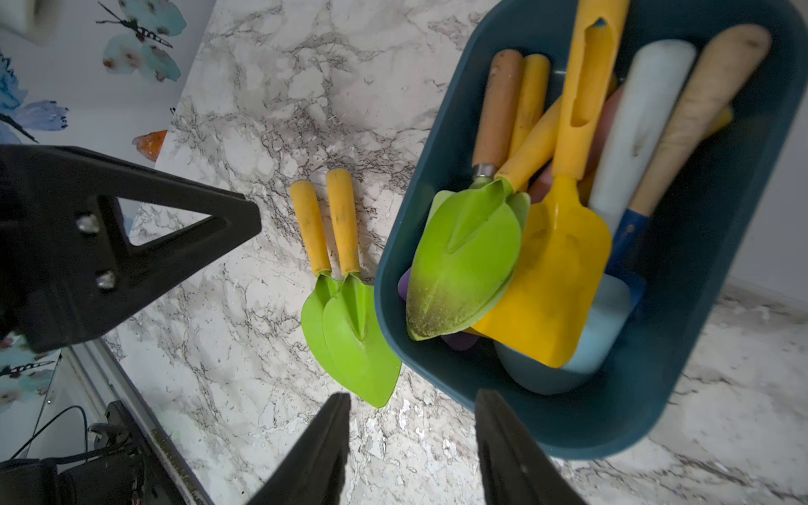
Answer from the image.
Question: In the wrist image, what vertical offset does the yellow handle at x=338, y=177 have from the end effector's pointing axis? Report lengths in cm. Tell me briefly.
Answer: 2.4 cm up in the wrist view.

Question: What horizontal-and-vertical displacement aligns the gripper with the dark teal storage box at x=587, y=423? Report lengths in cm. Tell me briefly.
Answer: 9.9 cm right and 6.0 cm down, roughly.

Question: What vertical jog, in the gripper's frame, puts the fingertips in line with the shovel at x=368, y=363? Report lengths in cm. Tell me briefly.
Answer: It's 10.1 cm down in the gripper's frame.

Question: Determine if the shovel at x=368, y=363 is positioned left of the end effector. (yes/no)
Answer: yes

